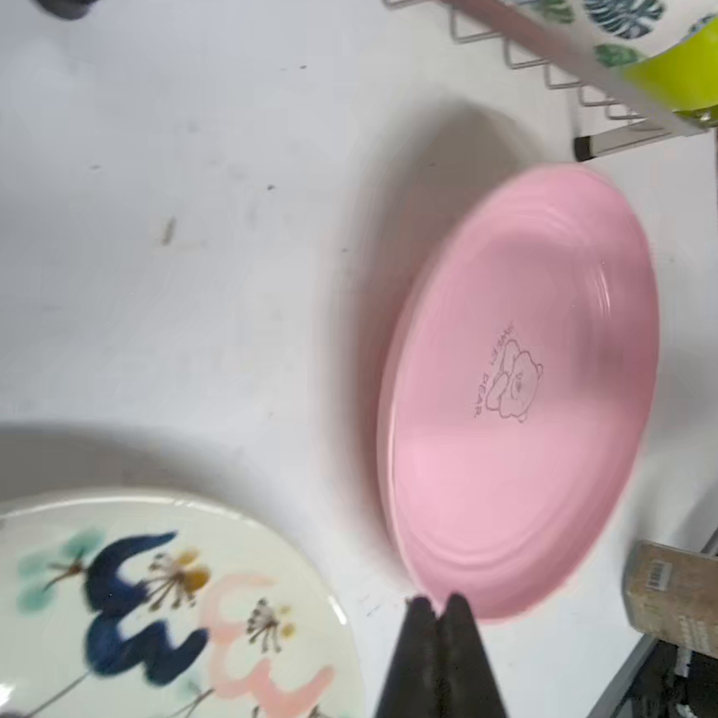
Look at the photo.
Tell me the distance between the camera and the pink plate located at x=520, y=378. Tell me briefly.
Around 30 centimetres.
